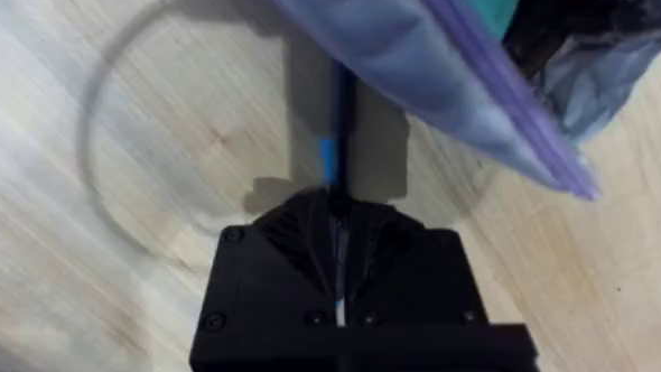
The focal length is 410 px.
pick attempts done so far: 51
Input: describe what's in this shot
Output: A black gripper is over a light wood surface at a thin dark pen-like object with a bit of bright blue on it, with a translucent purple-edged bag at the upper right.
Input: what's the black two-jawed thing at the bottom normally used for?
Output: gripping and picking up objects
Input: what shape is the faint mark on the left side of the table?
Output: It's a curved, ring-like arc.
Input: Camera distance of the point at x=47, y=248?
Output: Approx. 21.4 cm
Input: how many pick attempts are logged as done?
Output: 51 pick attempts are done so far.
